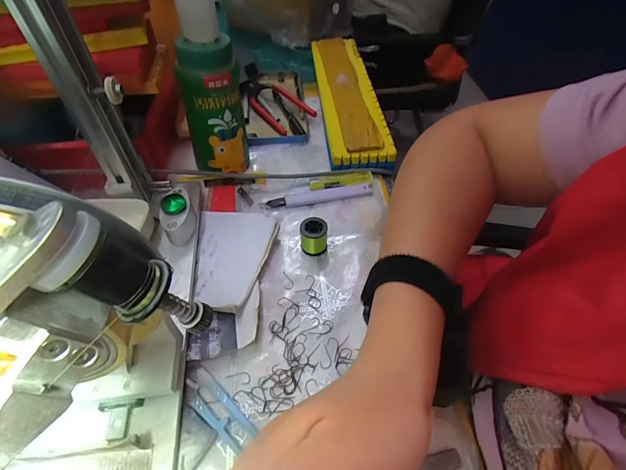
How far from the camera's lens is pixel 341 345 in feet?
0.981

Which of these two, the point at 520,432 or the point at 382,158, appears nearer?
the point at 520,432

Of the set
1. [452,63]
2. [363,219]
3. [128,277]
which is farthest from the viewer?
[452,63]

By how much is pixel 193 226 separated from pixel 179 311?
0.711ft

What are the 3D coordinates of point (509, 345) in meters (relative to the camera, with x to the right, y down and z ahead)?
(0.135, 0.076, 0.241)

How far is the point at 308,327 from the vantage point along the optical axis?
30.8 cm

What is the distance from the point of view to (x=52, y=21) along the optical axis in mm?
239

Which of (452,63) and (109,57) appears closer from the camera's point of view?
(109,57)

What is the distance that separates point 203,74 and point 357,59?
31.1 centimetres

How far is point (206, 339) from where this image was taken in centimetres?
29.2

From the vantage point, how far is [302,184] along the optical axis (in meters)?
0.422

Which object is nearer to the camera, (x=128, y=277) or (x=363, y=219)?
(x=128, y=277)

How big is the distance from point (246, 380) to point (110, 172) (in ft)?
0.743

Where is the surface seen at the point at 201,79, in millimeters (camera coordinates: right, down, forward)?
(-108, -151, 339)

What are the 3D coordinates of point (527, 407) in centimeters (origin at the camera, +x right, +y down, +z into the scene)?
(12.4, 10.0, 20.2)

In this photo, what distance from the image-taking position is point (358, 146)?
1.404 ft

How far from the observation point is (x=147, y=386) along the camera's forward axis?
240 millimetres

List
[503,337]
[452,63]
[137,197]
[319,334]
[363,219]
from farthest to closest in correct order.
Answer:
[452,63] > [363,219] > [137,197] > [319,334] > [503,337]

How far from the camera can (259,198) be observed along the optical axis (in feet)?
1.355

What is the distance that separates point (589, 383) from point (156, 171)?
15.95 inches

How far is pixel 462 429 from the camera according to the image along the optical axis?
0.849 ft

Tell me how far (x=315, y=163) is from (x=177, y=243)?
0.201 metres

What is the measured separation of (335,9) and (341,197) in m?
0.400
